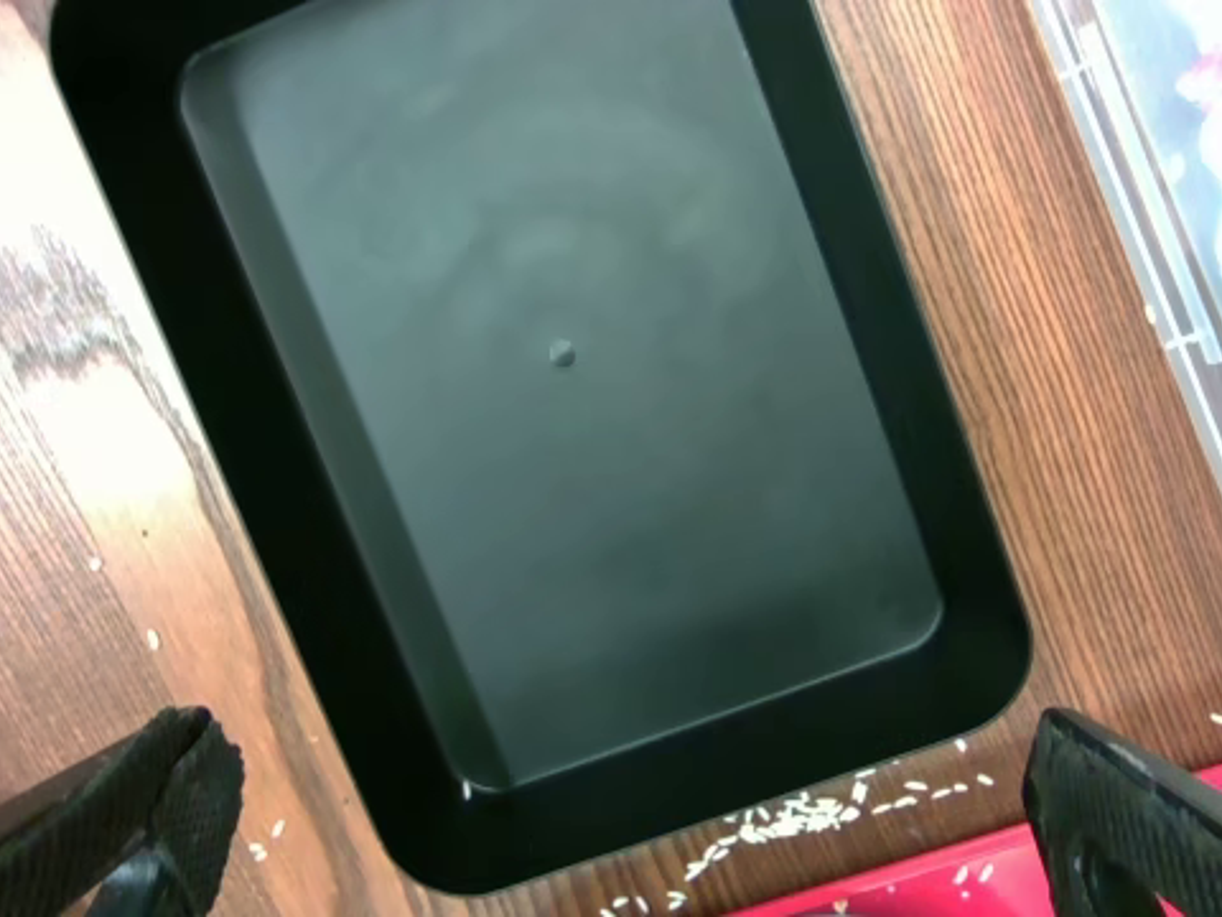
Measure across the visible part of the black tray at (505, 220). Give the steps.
True size ≈ 19.3 cm
Edge pixels: (224, 470), (886, 233)
Size in pixels = √((886 - 224)² + (470 - 233)²) = 703 px
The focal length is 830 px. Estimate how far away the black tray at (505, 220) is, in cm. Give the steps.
Distance from the camera = focal length × true size / size in pixels = 830 × 19.3 / 703 = 22.8 cm
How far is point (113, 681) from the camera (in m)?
0.276
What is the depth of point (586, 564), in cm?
26.2
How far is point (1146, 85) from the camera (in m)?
0.233
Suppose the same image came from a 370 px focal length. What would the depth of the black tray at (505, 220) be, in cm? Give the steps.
Distance from the camera = focal length × true size / size in pixels = 370 × 19.3 / 703 = 10.2 cm
